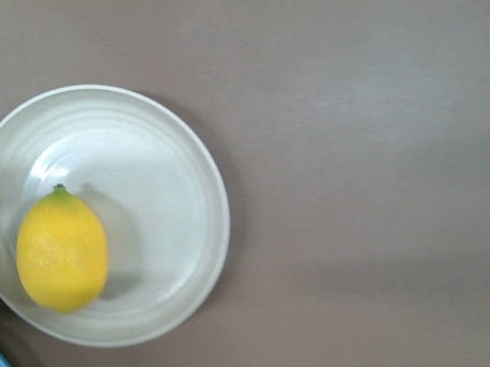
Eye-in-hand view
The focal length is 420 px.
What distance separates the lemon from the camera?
about 10.6 in
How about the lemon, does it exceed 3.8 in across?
no
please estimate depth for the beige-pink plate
about 12.4 in
